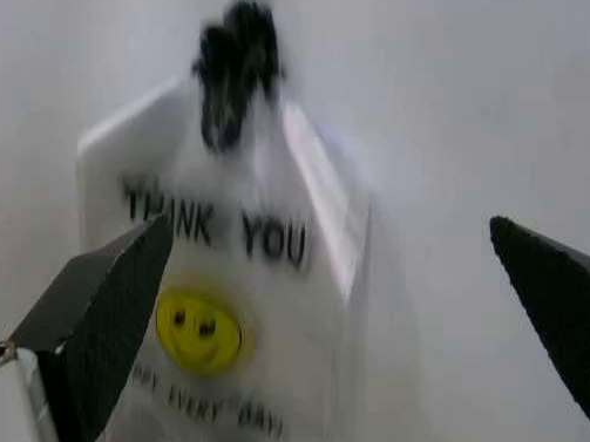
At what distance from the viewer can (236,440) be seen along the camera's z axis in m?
0.40

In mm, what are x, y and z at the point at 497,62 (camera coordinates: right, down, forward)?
(190, -111, 356)

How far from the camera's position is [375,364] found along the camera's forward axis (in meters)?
0.41

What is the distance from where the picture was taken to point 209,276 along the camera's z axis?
1.359 feet

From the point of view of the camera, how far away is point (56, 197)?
52.3 centimetres

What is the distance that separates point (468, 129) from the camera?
0.37 metres

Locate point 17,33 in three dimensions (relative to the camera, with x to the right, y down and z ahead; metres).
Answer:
(-0.395, -0.200, 0.529)

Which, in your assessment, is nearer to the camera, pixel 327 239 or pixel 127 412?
pixel 327 239

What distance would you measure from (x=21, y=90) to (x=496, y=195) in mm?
618

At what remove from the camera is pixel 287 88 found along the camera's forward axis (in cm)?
41.7

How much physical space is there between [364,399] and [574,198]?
248 millimetres

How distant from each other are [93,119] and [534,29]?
0.51 metres

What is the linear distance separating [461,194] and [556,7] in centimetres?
14.6

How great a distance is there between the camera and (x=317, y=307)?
0.35 metres

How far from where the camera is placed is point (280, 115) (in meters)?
0.39

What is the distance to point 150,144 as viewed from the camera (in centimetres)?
42.6

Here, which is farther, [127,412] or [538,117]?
[127,412]

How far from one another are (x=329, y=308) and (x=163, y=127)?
0.24 m

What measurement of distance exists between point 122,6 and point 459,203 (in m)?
0.43

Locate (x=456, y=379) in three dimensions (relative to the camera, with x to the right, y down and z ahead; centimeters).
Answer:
(16.3, 12.0, 38.4)
